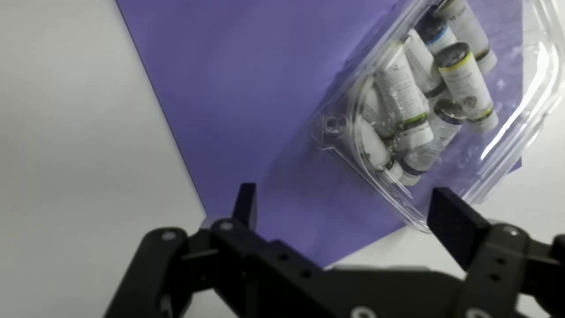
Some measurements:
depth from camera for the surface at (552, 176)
approx. 15.2 in
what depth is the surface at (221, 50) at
approx. 8.6 in
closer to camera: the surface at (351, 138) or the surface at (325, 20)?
the surface at (351, 138)
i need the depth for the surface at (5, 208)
approx. 7.9 in
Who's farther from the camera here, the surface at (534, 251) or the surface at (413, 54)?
the surface at (413, 54)
